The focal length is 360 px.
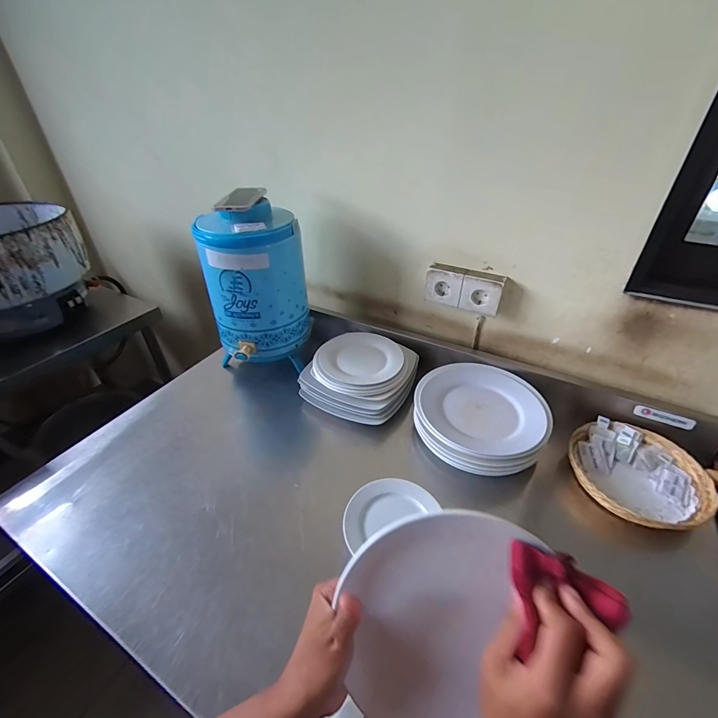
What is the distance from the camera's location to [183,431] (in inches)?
31.94

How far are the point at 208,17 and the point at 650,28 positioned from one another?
43.97 inches

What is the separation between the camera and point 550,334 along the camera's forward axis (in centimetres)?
80.6

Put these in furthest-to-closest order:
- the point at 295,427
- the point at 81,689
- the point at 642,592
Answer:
the point at 81,689 → the point at 295,427 → the point at 642,592

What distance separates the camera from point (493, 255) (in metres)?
0.79

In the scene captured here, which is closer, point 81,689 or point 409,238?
point 409,238

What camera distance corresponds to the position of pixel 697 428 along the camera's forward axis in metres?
0.69

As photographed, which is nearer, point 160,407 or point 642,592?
point 642,592

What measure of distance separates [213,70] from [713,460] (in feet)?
5.48

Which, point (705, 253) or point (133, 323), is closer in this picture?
point (705, 253)

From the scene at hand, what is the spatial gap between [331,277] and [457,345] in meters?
0.41

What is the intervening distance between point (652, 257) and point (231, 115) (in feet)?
4.46

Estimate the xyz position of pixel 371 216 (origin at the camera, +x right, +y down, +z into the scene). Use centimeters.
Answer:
(3.3, -36.7, 92.0)

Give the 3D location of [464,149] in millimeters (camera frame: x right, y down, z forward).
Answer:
(219, -437, 741)

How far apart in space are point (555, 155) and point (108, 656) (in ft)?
6.33

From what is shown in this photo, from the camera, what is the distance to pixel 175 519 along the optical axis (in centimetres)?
63.7

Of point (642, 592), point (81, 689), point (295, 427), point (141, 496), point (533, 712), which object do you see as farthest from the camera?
point (81, 689)

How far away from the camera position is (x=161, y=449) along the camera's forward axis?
75.9 centimetres

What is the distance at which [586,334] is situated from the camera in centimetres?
76.5

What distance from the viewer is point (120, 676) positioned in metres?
1.19

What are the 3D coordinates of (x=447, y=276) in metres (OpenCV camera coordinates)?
(0.203, -0.190, 0.815)

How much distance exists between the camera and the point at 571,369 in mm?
816

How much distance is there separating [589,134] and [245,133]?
118.3cm
